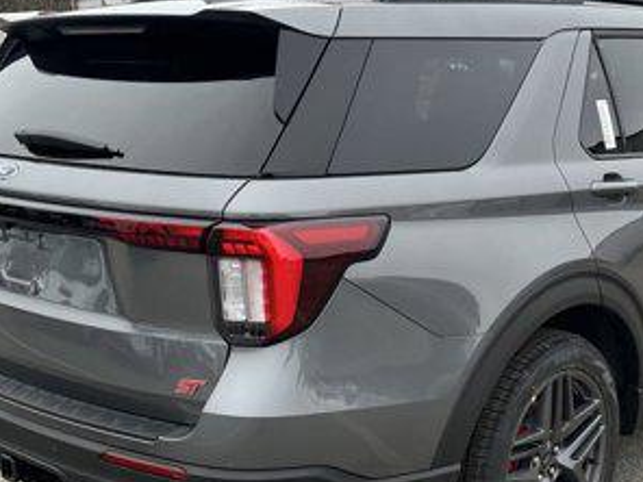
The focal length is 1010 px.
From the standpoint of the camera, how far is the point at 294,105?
2.50 metres

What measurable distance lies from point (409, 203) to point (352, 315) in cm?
34

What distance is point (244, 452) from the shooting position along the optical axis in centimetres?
233

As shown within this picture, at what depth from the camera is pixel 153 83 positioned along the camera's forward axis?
2.78 meters

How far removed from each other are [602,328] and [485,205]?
82 cm

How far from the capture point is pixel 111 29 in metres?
2.92

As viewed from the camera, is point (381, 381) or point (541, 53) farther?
point (541, 53)

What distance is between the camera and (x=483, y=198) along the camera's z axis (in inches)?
106

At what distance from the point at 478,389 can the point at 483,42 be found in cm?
102

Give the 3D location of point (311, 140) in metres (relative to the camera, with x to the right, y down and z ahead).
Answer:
(-0.02, -0.24, 2.47)

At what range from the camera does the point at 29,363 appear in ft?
9.29

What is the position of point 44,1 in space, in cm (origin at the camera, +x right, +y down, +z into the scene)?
(-1260, -1099, 4964)

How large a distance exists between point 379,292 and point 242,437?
0.47m

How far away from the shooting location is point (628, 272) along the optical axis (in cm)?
314

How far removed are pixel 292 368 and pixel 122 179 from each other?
65cm

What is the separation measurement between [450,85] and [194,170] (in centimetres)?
77

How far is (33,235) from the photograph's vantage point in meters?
2.79

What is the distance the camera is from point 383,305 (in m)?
2.44

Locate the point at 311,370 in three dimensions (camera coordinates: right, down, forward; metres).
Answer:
(-0.02, 0.30, 2.36)

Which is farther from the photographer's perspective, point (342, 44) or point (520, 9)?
point (520, 9)
